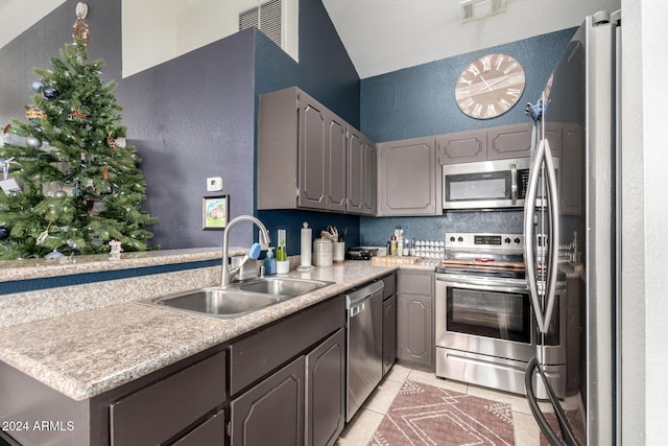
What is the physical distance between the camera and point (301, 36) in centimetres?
267

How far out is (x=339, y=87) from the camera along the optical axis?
3279 millimetres

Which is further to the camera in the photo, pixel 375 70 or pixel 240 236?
pixel 375 70

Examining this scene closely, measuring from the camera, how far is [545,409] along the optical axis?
1107 mm

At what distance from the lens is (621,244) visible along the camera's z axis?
69 cm

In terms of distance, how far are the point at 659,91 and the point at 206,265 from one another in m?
1.83

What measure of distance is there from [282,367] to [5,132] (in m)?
2.35

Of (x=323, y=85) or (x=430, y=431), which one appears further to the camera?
(x=323, y=85)

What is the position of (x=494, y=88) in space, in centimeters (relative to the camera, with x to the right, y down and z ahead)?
(170, -143, 308)

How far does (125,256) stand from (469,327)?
237 cm

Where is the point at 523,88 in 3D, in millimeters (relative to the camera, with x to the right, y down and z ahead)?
(1934, -1375, 2957)

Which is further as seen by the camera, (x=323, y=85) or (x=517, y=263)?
(x=323, y=85)

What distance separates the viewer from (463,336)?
7.59 ft

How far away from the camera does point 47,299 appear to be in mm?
1043

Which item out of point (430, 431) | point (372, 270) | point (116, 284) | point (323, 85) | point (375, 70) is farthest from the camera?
point (375, 70)

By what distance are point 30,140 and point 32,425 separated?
1.83 metres

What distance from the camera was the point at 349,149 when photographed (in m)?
2.68

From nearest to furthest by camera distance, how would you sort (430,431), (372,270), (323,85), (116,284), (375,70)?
(116,284) < (430,431) < (372,270) < (323,85) < (375,70)

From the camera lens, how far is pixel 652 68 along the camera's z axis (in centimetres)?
56

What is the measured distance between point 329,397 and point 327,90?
277cm

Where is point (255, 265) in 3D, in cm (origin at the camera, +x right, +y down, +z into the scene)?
(-53, 29, 196)

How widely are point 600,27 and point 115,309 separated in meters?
1.84

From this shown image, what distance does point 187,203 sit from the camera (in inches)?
97.3
